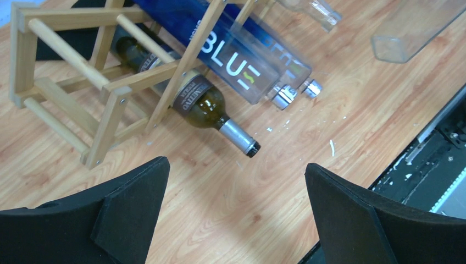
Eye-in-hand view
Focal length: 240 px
In distance from the camera, the green wine bottle near (198, 104) compared with the wine rack near (36, 21) is farther.
Going from the silver cap near (311, 87) to the blue bottle near (262, 71) in camera left/right, up/down and forward/back terms: 94 millimetres to the left, 1 millimetre up and 101 millimetres back.
The side of the image the silver cap near (311, 87) must move toward to reach the green wine bottle near (198, 104) is the left.
The horizontal direction the blue bottle near (262, 71) must move in the image to reach the wine rack near (36, 21) is left.
For the wine rack near (36, 21) versus the green wine bottle near (198, 104) in the camera frame, the vertical direction is up.
